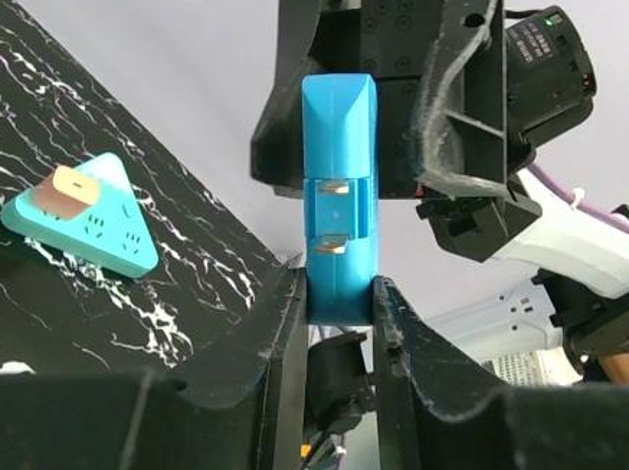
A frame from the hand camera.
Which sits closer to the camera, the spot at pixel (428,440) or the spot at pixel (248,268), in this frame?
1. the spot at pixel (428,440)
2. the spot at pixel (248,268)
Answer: 1
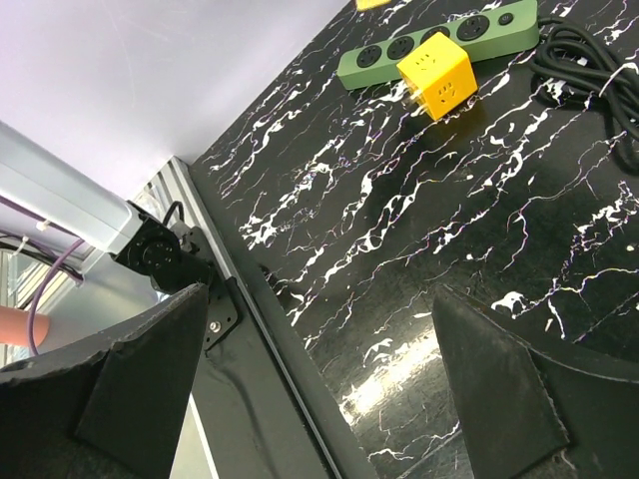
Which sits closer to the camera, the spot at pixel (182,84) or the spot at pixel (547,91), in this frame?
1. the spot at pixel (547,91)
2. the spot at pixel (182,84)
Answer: 1
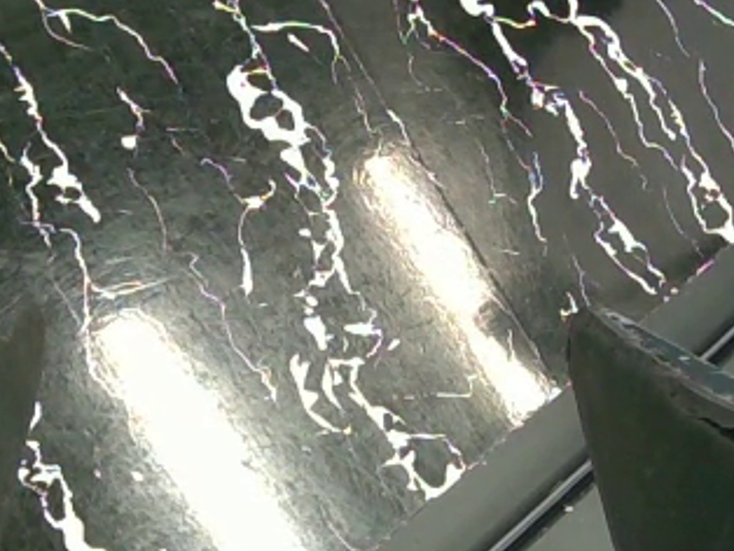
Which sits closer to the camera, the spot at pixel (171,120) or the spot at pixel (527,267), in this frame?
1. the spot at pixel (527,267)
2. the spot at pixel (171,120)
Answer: 2
